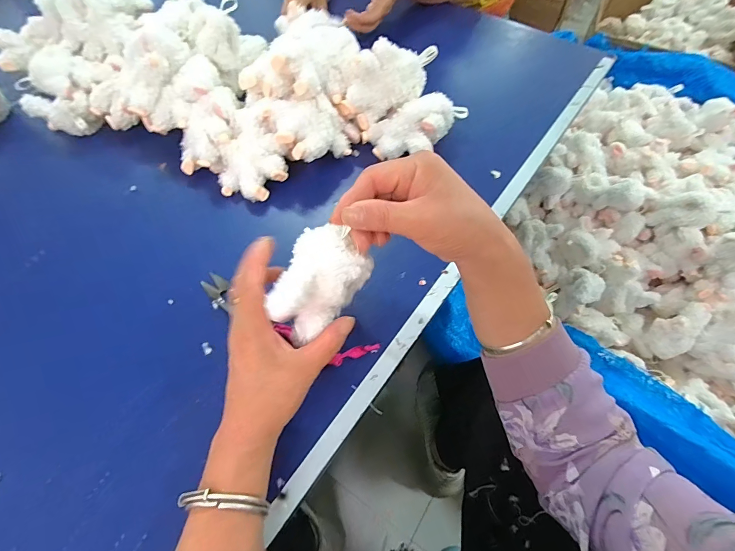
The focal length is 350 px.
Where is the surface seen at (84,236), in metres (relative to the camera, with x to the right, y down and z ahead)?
(-0.368, -0.051, 0.460)

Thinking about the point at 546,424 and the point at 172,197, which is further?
the point at 172,197

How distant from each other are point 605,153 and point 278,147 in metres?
0.79

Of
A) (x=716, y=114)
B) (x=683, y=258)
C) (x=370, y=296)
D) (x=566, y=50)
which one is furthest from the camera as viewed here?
(x=716, y=114)

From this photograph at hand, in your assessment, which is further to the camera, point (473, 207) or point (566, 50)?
point (566, 50)

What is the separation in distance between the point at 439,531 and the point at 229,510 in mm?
645

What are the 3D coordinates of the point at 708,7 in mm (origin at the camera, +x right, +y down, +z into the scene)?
(1104, -867, 1147)

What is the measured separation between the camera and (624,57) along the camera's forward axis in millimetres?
1028

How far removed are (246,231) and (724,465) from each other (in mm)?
707

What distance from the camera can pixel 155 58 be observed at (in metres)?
0.45

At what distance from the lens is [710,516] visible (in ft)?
0.73

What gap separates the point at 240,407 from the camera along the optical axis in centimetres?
27.8

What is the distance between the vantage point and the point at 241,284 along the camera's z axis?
28.6cm

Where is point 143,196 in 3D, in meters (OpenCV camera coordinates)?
(-0.310, -0.110, 0.490)

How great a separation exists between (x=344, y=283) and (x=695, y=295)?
81.8 cm

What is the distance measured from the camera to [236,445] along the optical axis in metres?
0.27

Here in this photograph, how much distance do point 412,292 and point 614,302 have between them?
23.26 inches

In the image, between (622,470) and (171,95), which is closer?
(622,470)

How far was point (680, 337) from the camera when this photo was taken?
0.70 meters

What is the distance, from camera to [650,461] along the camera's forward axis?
27.3cm

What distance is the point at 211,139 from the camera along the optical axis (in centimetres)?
45.4

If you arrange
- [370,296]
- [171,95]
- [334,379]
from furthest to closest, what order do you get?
1. [171,95]
2. [370,296]
3. [334,379]

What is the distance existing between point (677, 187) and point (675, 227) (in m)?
0.09
